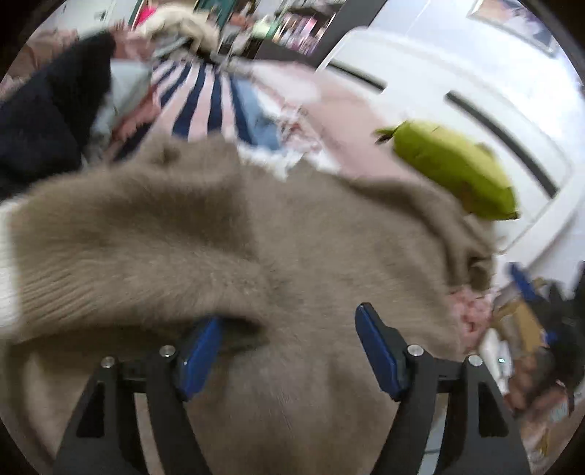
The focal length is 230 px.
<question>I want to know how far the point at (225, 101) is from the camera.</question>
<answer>50.7 centimeters</answer>
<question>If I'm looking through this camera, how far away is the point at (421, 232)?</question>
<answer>28.9 centimeters</answer>
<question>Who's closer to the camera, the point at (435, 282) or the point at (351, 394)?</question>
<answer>the point at (351, 394)</answer>
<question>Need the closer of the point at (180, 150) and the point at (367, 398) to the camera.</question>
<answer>the point at (367, 398)</answer>
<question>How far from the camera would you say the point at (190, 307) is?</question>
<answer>9.8 centimeters</answer>
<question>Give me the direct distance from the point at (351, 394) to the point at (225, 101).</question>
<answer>67.3 centimeters</answer>
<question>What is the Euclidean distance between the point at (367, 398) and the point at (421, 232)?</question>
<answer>24.0 centimeters</answer>
